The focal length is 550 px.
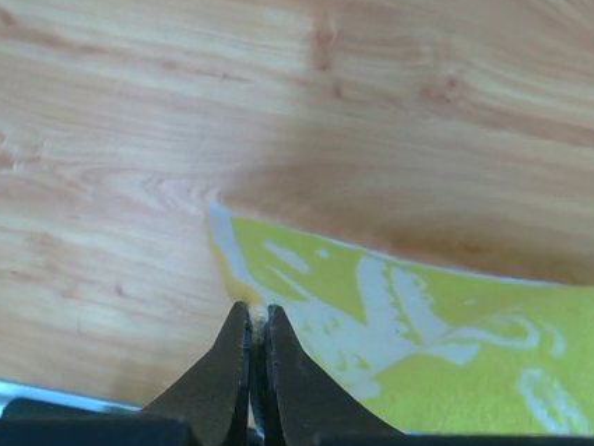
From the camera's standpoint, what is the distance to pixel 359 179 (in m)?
0.39

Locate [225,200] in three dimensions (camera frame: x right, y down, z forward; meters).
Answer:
(-0.050, -0.015, 0.381)

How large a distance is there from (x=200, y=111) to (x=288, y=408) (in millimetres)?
316

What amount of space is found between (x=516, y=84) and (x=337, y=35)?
0.417ft

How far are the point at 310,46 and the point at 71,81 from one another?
0.16 m

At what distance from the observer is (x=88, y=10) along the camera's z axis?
35.2cm

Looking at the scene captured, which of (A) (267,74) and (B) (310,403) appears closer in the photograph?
(B) (310,403)

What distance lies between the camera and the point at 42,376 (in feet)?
1.29

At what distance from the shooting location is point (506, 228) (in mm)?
400

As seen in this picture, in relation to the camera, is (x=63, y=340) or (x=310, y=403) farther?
(x=63, y=340)

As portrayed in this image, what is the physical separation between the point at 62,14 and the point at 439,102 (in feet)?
0.85

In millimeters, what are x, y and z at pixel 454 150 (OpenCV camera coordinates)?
(109, -50, 387)

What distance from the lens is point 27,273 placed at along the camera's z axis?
0.38 metres

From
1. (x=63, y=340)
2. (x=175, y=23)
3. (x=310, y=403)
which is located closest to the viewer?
(x=310, y=403)

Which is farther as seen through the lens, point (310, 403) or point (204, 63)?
point (204, 63)

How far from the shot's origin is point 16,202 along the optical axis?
1.213 ft

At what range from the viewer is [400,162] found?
38.6 centimetres

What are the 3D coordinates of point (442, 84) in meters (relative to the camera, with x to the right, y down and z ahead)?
(0.098, -0.093, 0.379)

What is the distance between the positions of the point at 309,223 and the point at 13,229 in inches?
8.27

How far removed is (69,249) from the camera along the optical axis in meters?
0.38

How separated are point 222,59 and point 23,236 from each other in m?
0.19

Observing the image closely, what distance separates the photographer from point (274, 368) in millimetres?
95

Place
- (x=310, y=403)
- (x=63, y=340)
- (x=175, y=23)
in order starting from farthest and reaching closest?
(x=63, y=340)
(x=175, y=23)
(x=310, y=403)
